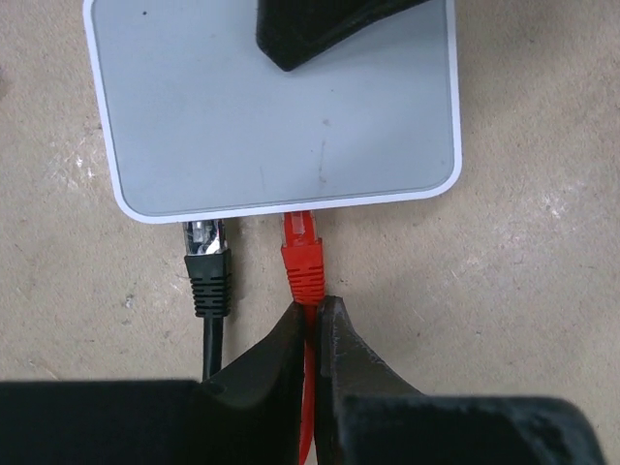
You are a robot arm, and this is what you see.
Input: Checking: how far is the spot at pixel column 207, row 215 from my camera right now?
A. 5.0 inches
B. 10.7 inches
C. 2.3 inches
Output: A
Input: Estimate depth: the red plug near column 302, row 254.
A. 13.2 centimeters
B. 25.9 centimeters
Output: A
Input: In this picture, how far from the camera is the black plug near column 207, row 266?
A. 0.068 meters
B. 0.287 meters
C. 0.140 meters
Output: C
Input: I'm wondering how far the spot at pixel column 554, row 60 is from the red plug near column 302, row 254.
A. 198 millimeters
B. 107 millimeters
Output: B
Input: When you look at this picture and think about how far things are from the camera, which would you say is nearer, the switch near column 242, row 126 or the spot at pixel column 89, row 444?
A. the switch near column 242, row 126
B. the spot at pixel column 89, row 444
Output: B
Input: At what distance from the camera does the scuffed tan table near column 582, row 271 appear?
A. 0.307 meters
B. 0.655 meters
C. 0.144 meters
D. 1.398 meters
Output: C
